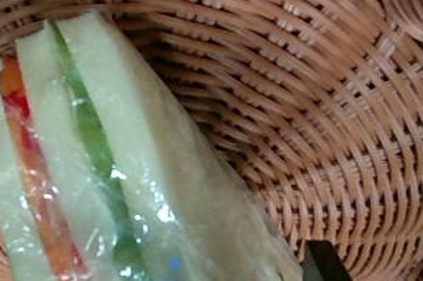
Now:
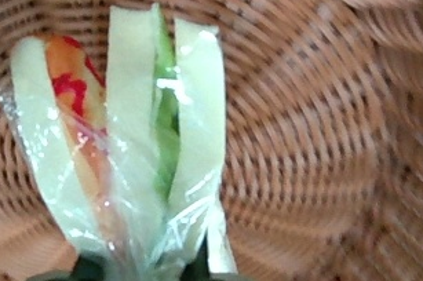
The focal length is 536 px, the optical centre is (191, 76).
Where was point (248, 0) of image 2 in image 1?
[295, 32]
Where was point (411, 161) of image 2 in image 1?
out of view
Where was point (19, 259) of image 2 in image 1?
out of view
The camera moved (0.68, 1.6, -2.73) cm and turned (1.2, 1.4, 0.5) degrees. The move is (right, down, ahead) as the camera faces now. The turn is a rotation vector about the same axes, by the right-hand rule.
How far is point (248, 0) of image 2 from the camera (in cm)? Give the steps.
Match in image 1: (295, 32)
Lens distortion: small
Without the rotation = (295, 32) rotated by (-1.2, -1.4, -0.5) degrees = (281, 43)
Shift in y = 43 - 0 = 43 px
Pixels from centre = 43 - 76 = -33 px
Depth = (focal length * move down - pixels from centre * move ahead) / shift = (536 * 1.6 - (-33) * (-2.73)) / 43 = (857.6 - 90.09) / 43 = 767.51 / 43 = 17.8 cm
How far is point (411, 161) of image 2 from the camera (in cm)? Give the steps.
Match in image 1: out of view, so can't triangulate
Depth: about 20.8 cm
